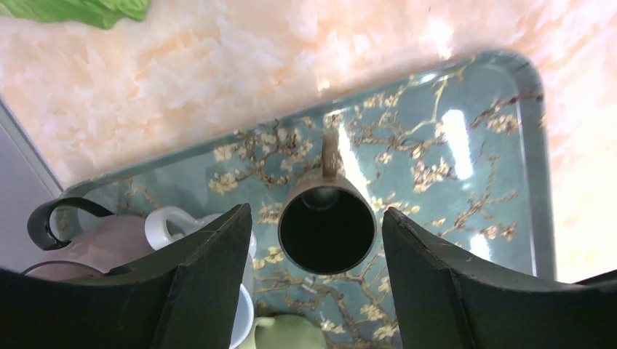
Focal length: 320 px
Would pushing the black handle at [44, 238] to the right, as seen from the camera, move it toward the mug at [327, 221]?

yes

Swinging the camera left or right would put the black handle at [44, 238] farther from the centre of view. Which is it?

right

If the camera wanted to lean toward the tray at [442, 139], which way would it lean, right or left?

right

